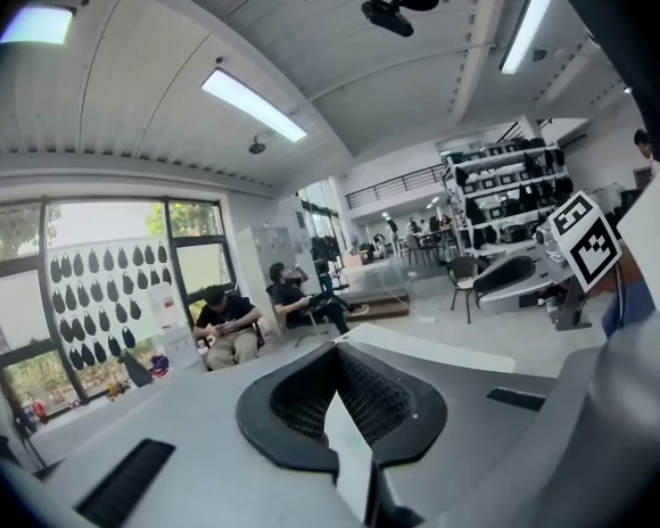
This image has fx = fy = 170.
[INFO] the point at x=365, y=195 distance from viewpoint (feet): 17.0
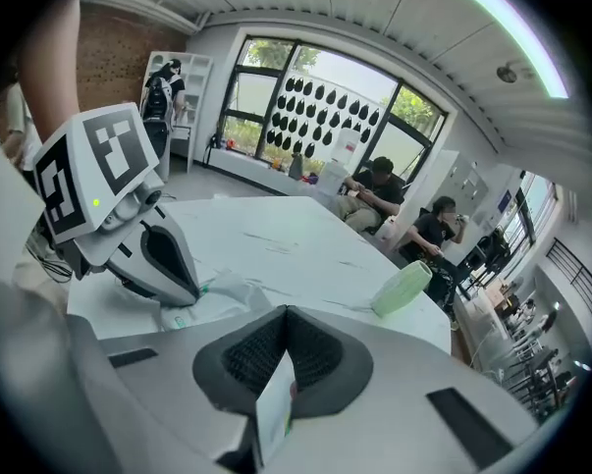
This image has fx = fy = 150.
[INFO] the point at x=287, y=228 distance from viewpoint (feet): 1.3
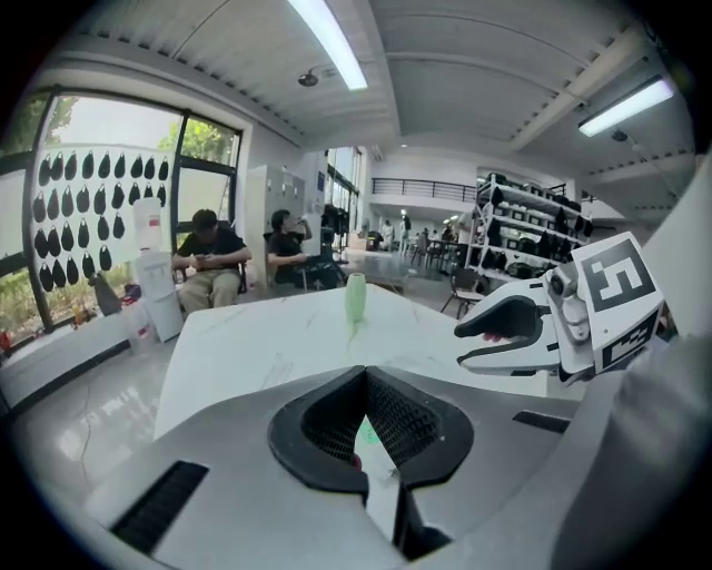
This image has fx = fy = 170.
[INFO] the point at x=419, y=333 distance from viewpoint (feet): 1.4
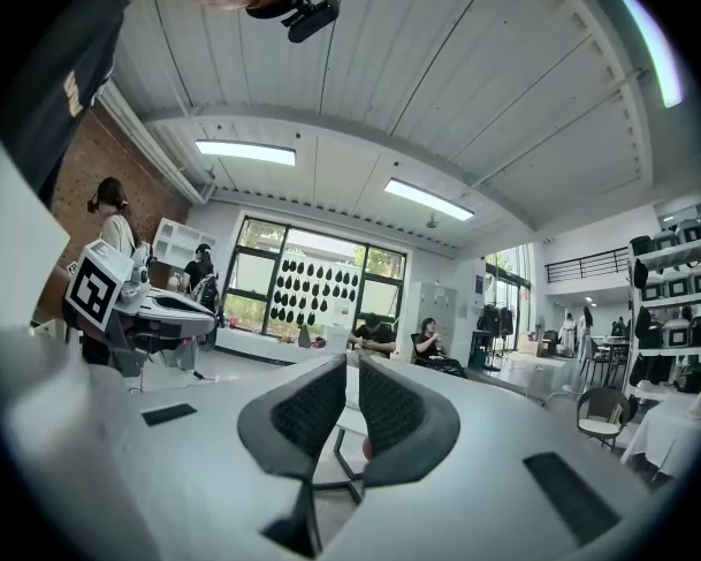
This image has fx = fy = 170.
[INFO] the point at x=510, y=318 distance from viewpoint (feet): 12.1
